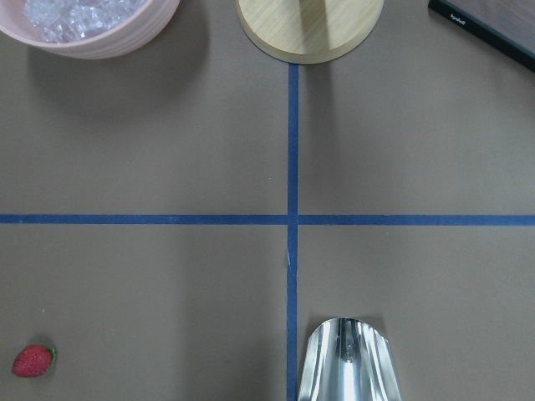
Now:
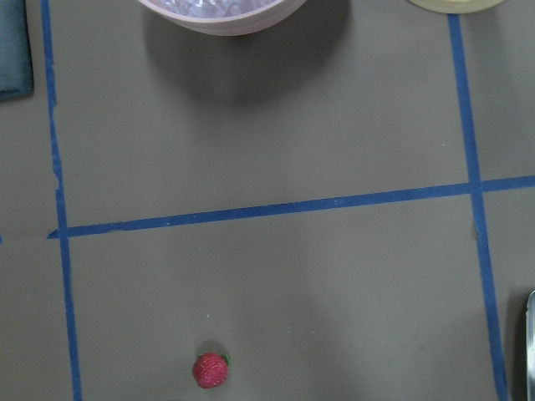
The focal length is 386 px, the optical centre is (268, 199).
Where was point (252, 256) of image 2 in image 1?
[90, 260]
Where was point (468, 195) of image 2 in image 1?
[285, 226]
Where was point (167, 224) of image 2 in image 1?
[20, 221]
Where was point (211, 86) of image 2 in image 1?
[78, 100]
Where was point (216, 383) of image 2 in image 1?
[31, 374]
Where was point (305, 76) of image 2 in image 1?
[160, 102]
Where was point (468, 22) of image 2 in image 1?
[305, 72]
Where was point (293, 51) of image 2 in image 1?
[153, 79]
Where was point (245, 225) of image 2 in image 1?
[88, 231]
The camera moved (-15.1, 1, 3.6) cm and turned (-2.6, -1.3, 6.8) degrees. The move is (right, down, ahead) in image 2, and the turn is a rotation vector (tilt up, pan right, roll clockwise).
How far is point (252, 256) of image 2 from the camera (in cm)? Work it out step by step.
In image 1: (90, 260)
Lens distortion: small
Corrected for the turn = (90, 260) rotated by (2.6, 1.3, -6.8) degrees = (109, 261)
Shift in x = 109 - 252 = -143 px
Pixels from centre = 109 - 268 = -159 px
Depth = (focal length * move right - pixels from centre * move ahead) / shift = (386 * (-15.1) - (-159) * 3.6) / (-143) = (-5828.6 - (-572.4)) / (-143) = -5256.2 / (-143) = 36.8 cm
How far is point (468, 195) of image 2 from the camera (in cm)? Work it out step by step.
In image 1: (285, 226)
Lens distortion: small
Corrected for the turn = (285, 226) rotated by (2.6, 1.3, -6.8) degrees = (296, 206)
Shift in x = 296 - 468 = -172 px
Pixels from centre = 296 - 268 = 28 px
Depth = (focal length * move right - pixels from centre * move ahead) / shift = (386 * (-15.1) - 28 * 3.6) / (-172) = (-5828.6 - 100.8) / (-172) = -5929.4 / (-172) = 34.5 cm
